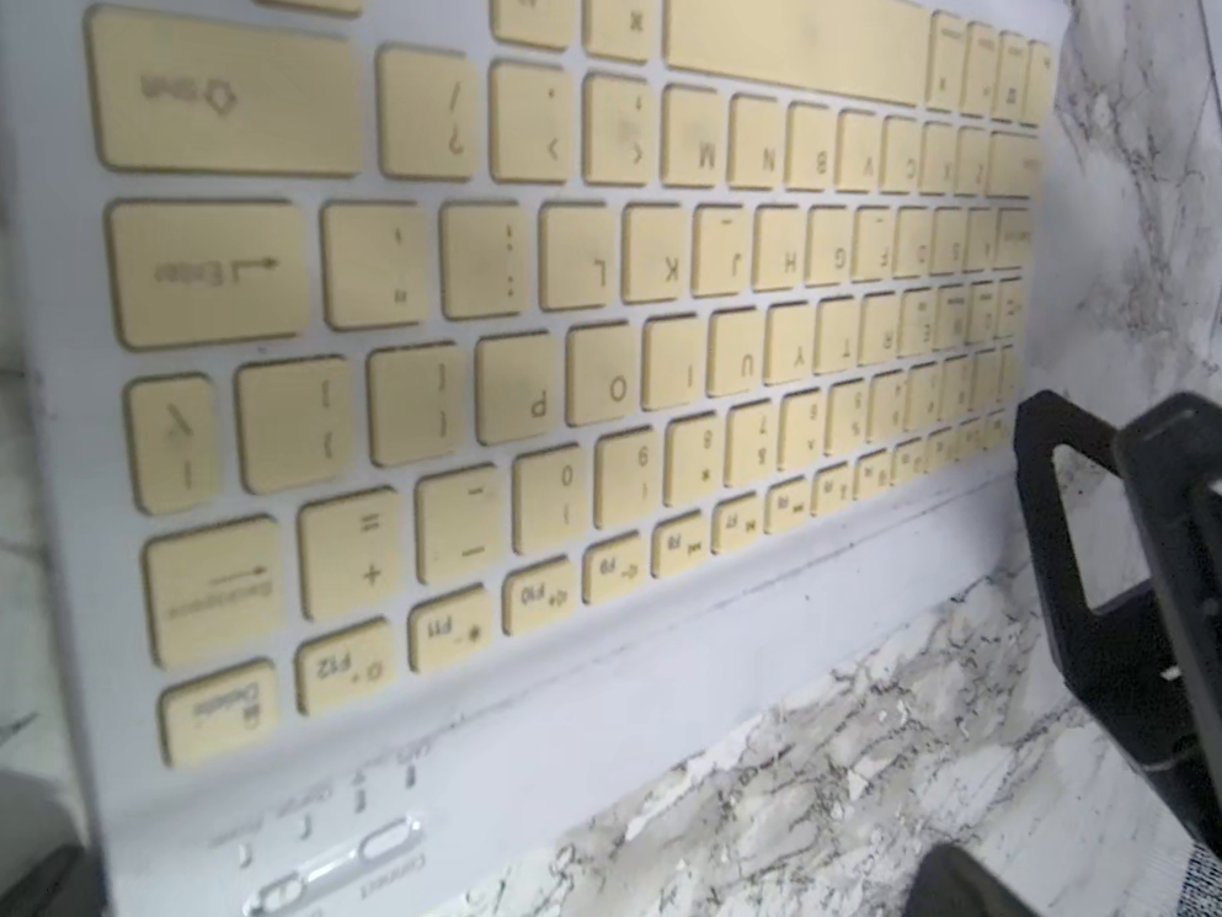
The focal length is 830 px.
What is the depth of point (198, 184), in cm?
8.8
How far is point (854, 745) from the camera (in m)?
0.214
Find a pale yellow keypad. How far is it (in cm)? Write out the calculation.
Position in the image: (209, 572)
Endpoints: (149, 607), (281, 578)
Span in the image = √((281 - 149)² + (607 - 578)²) = 135 px
Real span ≈ 1.5 cm
Depth = focal length · real span / span in the image = 830 · 1.5 / 135 = 9.2 cm
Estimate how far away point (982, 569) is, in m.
0.245
